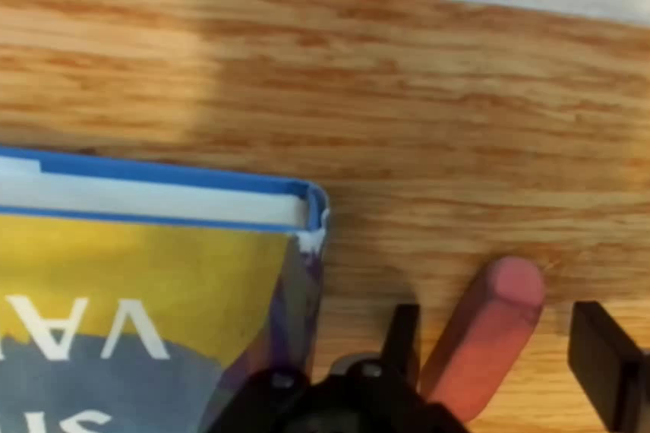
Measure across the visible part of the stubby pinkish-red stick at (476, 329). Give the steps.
Real size ≈ 2.2 cm
Endpoints: (453, 314), (519, 356)
Size in pixels = sqrt((519 - 453)^2 + (356 - 314)^2) = 78 px
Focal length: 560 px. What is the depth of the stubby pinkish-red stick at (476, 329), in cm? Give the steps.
Depth = focal length * real size / size in pixels = 560 * 2.2 / 78 = 15.8 cm
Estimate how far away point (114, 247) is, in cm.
10.5
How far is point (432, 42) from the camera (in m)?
0.127
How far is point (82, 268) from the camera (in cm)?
10.6
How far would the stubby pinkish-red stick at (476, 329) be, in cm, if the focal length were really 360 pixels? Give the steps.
Depth = focal length * real size / size in pixels = 360 * 2.2 / 78 = 10.2 cm
